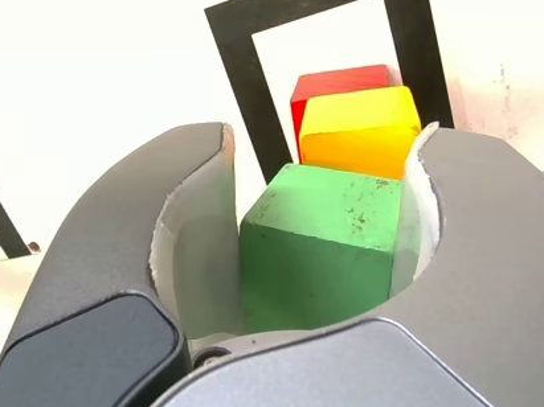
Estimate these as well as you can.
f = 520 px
### what is distance between the spot at pixel (445,301) and the spot at pixel (305,3)
[A] 7.7 inches
[B] 14.8 inches
[C] 4.0 inches
A

### Is it the case that the spot at pixel (122,264) lies farther from the camera than the spot at pixel (305,3)?
[A] No
[B] Yes
A

### Could you estimate how far the spot at pixel (212,4) is from the camera?
[A] 1.9 inches
[B] 3.3 inches
[C] 9.4 inches
[D] 5.5 inches
C

### I'm trying to figure out if the spot at pixel (365,27) or the spot at pixel (445,301) is closer to the camera. Which?
[A] the spot at pixel (445,301)
[B] the spot at pixel (365,27)
A

